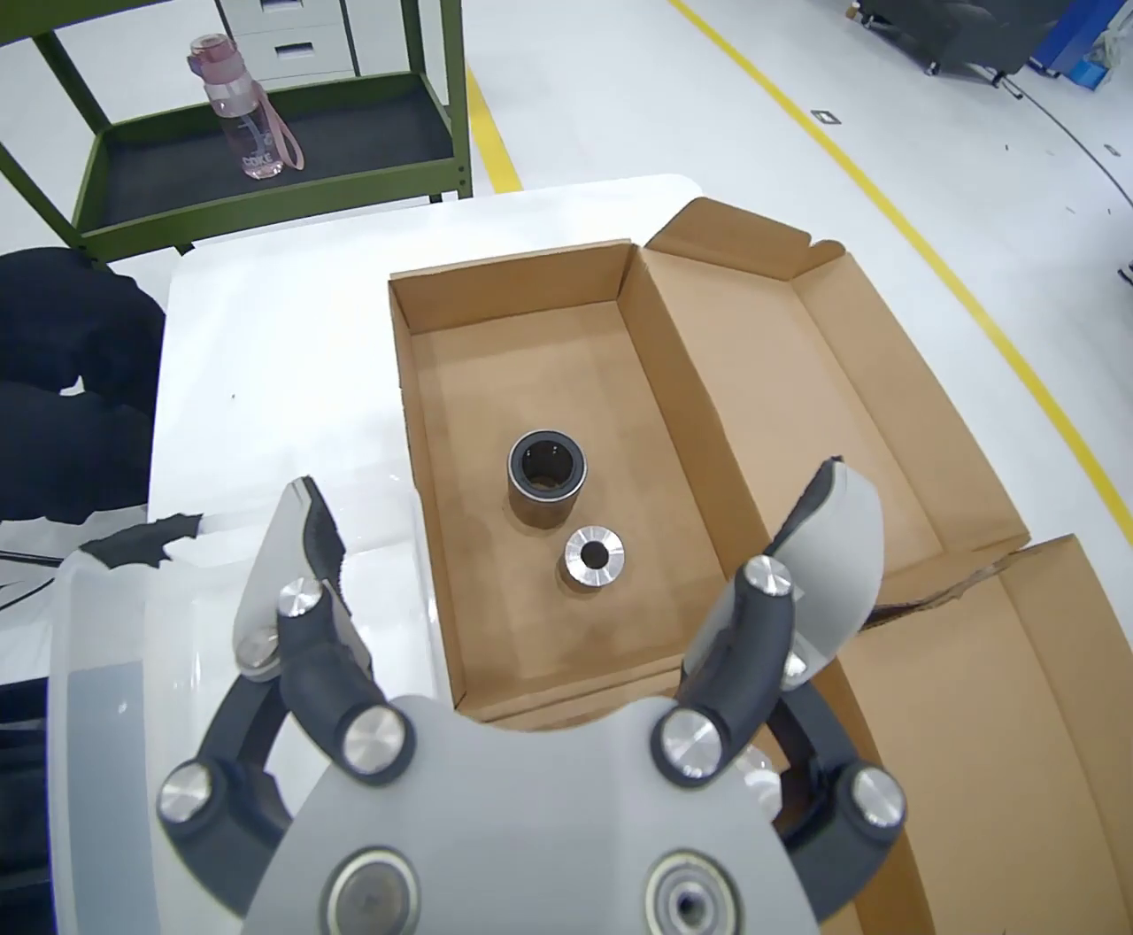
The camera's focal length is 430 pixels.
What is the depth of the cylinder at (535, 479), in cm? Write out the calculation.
Actual size ≈ 4.8 cm
Opposite edges: (508, 479), (584, 479)
Apparent size = 584 - 508 = 76 px
Depth = focal length · actual size / apparent size = 430 · 4.8 / 76 = 27.2 cm
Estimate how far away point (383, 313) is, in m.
0.401
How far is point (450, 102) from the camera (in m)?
0.653
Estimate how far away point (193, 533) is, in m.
0.217
